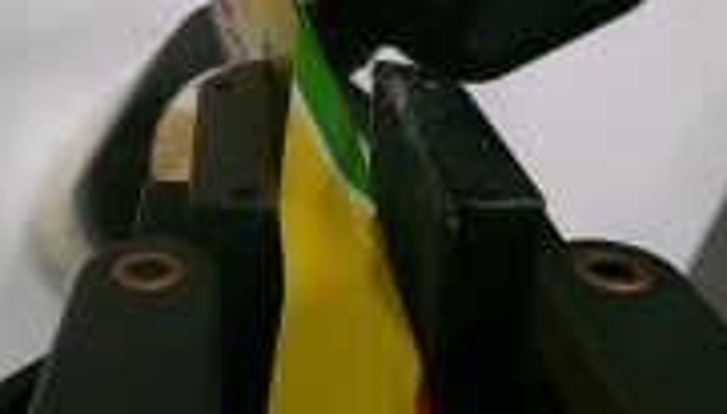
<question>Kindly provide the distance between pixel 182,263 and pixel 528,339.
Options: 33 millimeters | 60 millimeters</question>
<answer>33 millimeters</answer>
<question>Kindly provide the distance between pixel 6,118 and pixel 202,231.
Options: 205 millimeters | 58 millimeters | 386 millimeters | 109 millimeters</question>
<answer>205 millimeters</answer>
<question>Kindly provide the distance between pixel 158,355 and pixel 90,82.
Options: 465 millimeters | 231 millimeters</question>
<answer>231 millimeters</answer>
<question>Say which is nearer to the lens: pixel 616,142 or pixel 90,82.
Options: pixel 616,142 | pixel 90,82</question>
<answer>pixel 90,82</answer>
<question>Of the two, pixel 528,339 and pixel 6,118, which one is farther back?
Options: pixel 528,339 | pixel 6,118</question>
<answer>pixel 6,118</answer>
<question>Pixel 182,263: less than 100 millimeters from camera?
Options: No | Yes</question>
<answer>Yes</answer>
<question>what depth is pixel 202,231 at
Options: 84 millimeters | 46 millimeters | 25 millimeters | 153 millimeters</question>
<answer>84 millimeters</answer>
